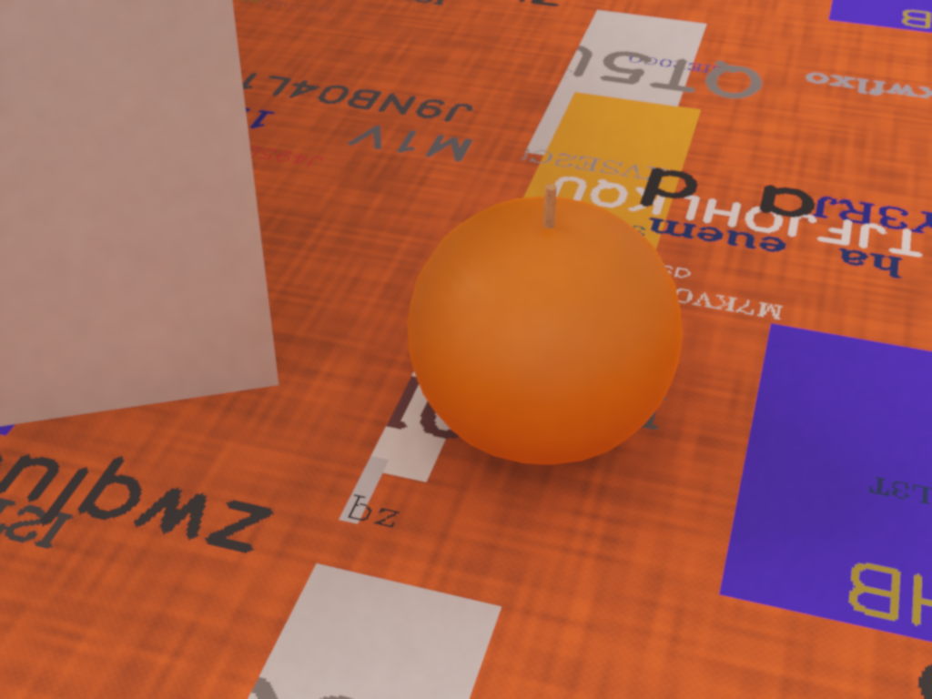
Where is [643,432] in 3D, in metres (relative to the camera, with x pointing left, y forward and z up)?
(-0.044, 0.327, -0.021)

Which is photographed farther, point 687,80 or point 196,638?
point 687,80

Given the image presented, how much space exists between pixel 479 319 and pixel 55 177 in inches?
3.90

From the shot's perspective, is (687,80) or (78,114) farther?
(687,80)

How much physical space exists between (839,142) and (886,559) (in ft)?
0.608

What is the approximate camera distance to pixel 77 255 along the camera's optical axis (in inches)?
11.92

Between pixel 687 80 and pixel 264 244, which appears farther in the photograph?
pixel 687 80

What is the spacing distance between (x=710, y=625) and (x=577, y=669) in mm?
31

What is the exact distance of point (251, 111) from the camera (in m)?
0.452

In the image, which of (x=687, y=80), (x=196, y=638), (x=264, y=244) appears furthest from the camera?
(x=687, y=80)

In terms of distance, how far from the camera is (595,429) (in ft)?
0.948

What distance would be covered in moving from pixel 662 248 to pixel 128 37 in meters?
0.176

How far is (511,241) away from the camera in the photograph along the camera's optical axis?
0.947 feet

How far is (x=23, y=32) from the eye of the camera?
267 mm

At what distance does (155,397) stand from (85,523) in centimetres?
4.3

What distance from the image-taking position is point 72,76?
0.276 meters

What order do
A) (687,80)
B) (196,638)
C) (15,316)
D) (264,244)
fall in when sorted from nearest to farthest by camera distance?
1. (196,638)
2. (15,316)
3. (264,244)
4. (687,80)

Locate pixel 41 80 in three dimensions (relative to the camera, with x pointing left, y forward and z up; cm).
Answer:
(8.9, 27.5, 5.6)

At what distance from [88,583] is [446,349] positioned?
0.094 meters

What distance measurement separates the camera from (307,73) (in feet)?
1.553

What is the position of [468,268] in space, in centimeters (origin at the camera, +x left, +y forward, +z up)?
(-0.1, 28.8, 1.8)

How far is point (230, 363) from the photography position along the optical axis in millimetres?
333

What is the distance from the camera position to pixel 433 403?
30.2 cm
